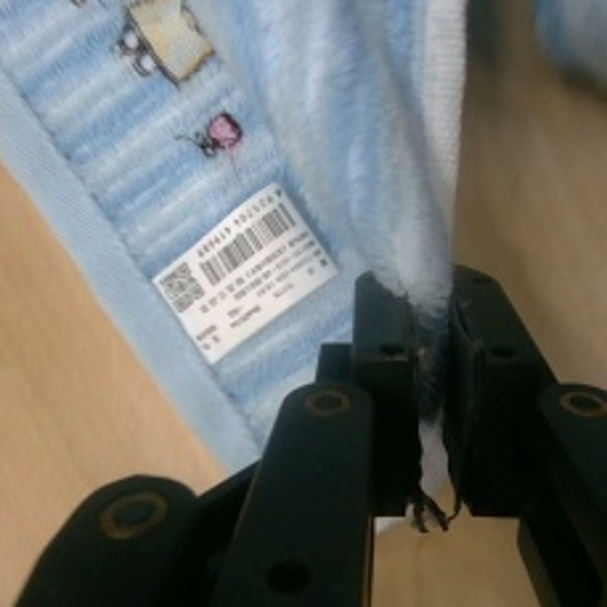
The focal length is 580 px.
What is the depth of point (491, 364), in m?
0.076
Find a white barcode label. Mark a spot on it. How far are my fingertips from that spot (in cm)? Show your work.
Where the fingertips would meet: at (410, 322), depth: about 11.2 cm
White barcode label: at (245, 287), depth: about 14.6 cm
Forward = object depth - fingertip depth = 14.6 - 11.2 = 3.4 cm
Right of the fingertips: about -3.9 cm
Down from the fingertips: about -0.7 cm
Straight-line distance = sqrt(forward^2 + right^2 + down^2) = sqrt(3.4^2 + (-3.9)^2 + (-0.7)^2) = 5.2 cm
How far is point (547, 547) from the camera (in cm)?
7.1
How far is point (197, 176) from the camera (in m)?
0.145
